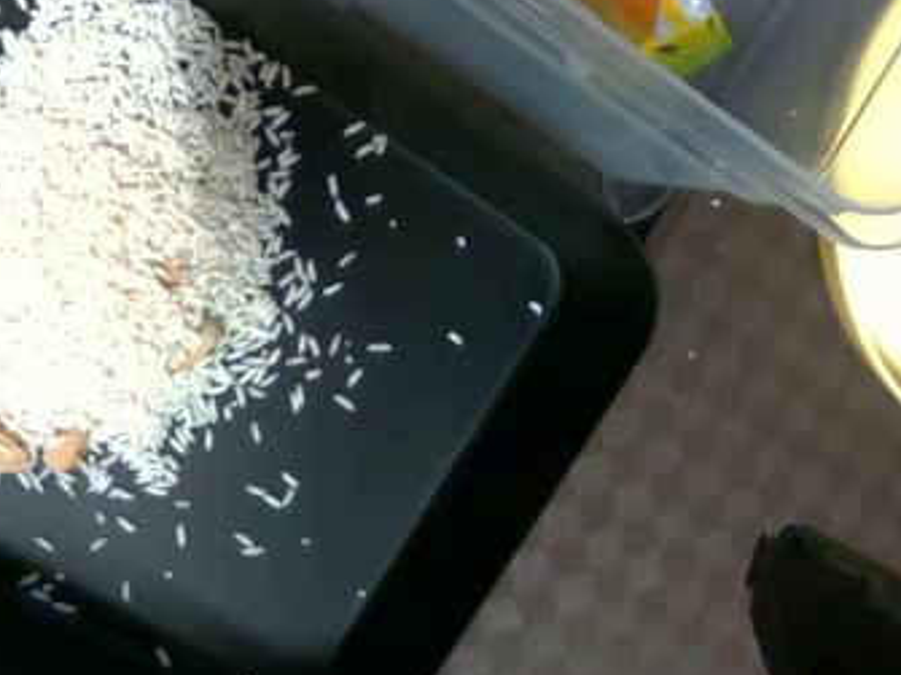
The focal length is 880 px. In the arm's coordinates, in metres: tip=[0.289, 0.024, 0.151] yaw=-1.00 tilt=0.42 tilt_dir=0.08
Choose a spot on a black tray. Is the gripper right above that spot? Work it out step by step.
Black tray: pixel (329, 617)
Where the gripper would land: (232, 341)
Error right in the picture ≈ 0.029 m
Error up in the picture ≈ -0.086 m
Picture right, in the arm's axes = (cos(yaw), sin(yaw)) = (cos(-1.00), sin(-1.00)) = (0.540, -0.841)
Picture up, in the arm's axes = (-sin(yaw), cos(yaw)) = (0.841, 0.540)
Move = error right × picture right + error up × picture up = 0.029 × (0.540, -0.841) + (-0.086) × (0.841, 0.540) = (-0.057, -0.071) m
Target = tip + move = (0.289, 0.024) + (-0.057, -0.071) = (0.232, -0.047) m
Length of the move = √((-0.057)² + (-0.071)²) = 0.091 m
Lined up (within 0.02 m)? 0.091 ≥ 0.02, so no
